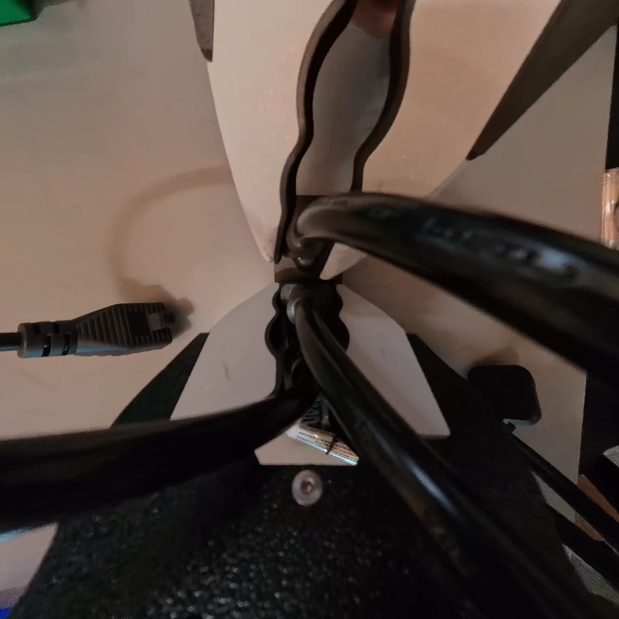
Q1. Let me know the depth of the spot at pixel (287, 225). (Unit: centimetres) Tell me briefly.
A1. That's 8.9 centimetres.

Q2. distance the spot at pixel (242, 59) and the spot at pixel (397, 176)
(Unit: centimetres) Tell me briefly.
A2. Just about 4.7 centimetres.

Q3. Say the depth of the spot at pixel (131, 332). (Unit: centimetres) Tell me briefly.
A3. The camera is 14.9 centimetres from the spot at pixel (131, 332).

Q4. Guess how far the spot at pixel (604, 406) is from the lens. (Unit: centimetres) Tell me briefly.
A4. Around 20.7 centimetres.

Q5. Pick the nearer of the spot at pixel (321, 539) and the spot at pixel (93, 148). Tell me briefly.
A5. Looks like the spot at pixel (321, 539).

Q6. What's the camera's distance to the spot at pixel (242, 59), in centimetres? Tell me briefly.
A6. 6.2 centimetres or so.

